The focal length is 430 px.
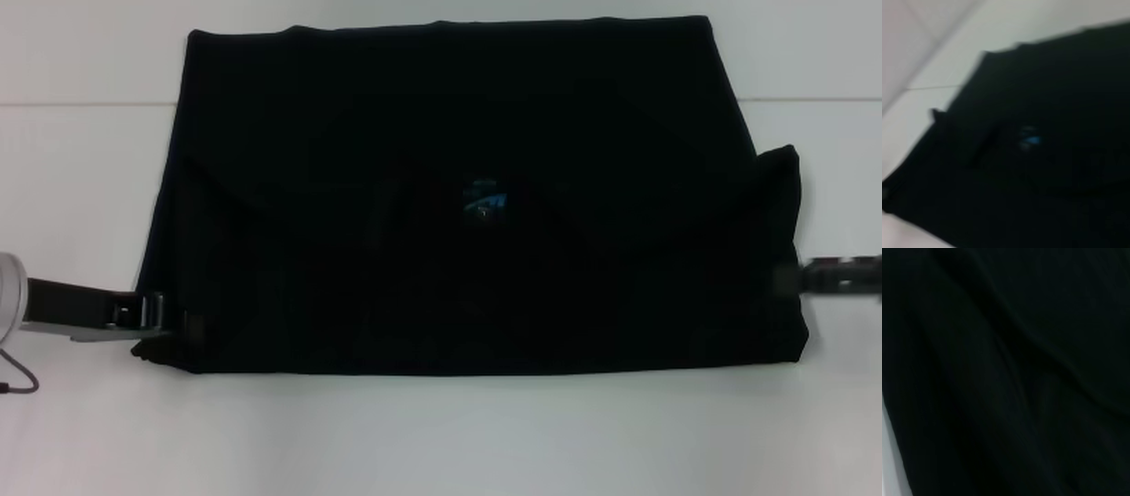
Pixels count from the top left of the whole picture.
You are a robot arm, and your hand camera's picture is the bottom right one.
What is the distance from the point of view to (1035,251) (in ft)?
1.107

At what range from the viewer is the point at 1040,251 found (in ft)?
1.119

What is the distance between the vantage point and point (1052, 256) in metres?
0.347

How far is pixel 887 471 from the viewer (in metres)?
0.184

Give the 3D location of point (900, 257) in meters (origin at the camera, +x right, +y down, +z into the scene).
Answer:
(-0.060, -0.066, 0.244)

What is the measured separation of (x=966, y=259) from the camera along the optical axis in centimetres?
27.2

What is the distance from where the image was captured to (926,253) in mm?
257

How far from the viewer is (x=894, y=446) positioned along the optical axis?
19.2 centimetres

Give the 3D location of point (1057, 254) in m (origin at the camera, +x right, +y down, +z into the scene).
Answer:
(0.041, -0.095, 0.352)

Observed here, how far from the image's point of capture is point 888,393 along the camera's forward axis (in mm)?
203

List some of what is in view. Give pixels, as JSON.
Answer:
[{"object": "black shirt", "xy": [1047, 378]}]

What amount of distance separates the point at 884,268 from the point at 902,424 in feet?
0.297
